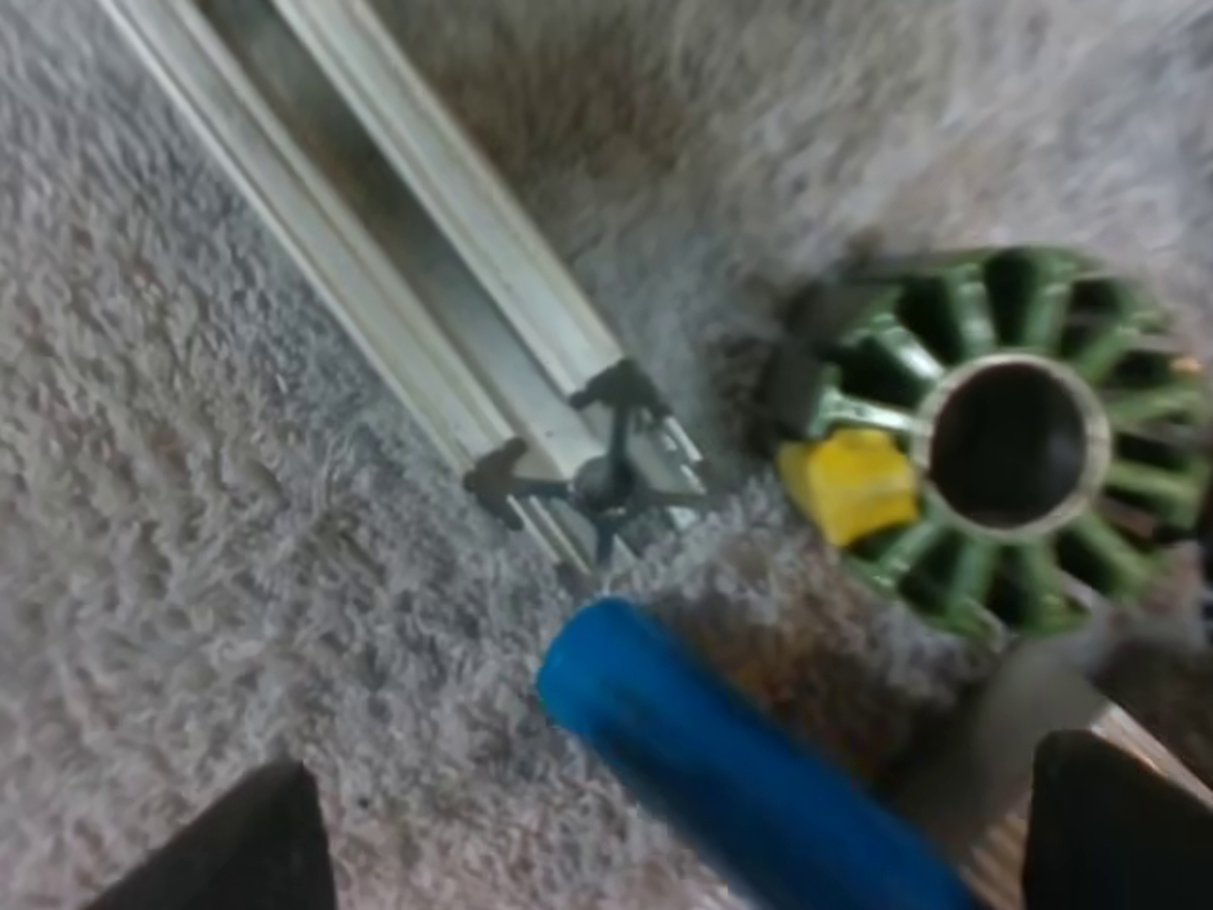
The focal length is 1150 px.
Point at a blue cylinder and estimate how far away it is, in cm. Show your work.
Pixel: (785, 825)
Edge pixels: (700, 852), (791, 742)
Apparent size = √((791 - 700)² + (852 - 742)²) = 143 px
Actual size ≈ 1.6 cm
Distance from the camera = focal length × actual size / apparent size = 1150 × 1.6 / 143 = 12.9 cm
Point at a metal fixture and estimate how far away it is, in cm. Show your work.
Pixel: (313, 109)
Edge pixels: (331, 311), (501, 183)
Apparent size = √((501 - 331)² + (311 - 183)²) = 213 px
Actual size ≈ 2.3 cm
Distance from the camera = focal length × actual size / apparent size = 1150 × 2.3 / 213 = 12.4 cm
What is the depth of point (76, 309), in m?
0.144
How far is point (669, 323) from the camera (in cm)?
14.6
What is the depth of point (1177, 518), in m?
0.115
